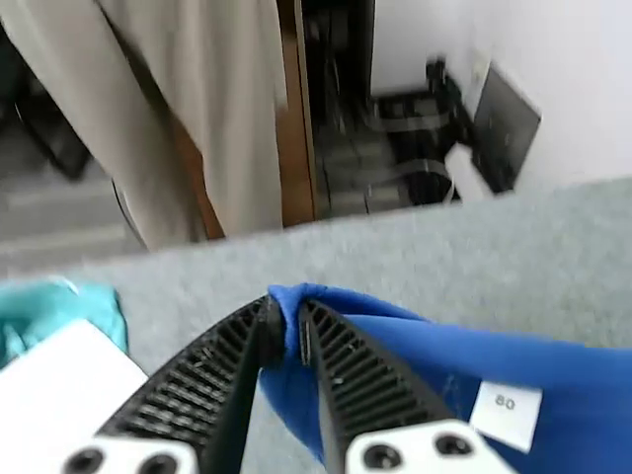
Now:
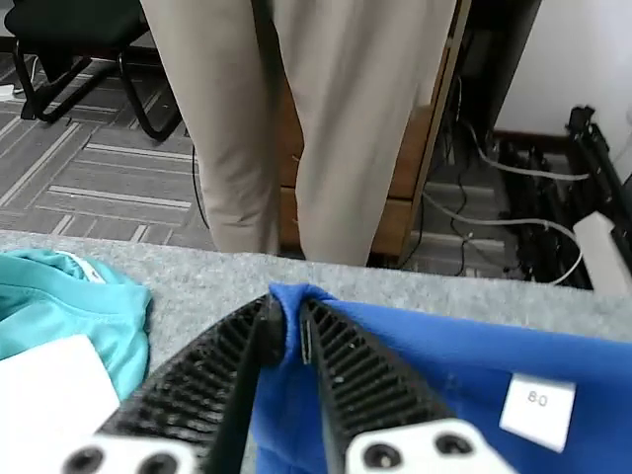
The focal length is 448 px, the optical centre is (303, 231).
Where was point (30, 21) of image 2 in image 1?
out of view
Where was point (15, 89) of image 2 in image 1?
out of view
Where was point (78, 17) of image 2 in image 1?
out of view
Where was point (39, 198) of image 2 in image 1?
out of view
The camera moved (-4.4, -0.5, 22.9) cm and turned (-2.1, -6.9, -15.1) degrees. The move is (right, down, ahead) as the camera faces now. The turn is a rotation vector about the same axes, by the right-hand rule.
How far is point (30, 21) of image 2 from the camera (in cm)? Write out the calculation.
Match in image 1: out of view, so can't triangulate
Estimated depth ≈ 116.2 cm
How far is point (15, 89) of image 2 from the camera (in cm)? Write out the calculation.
Match in image 1: out of view, so can't triangulate
Estimated depth ≈ 156.3 cm
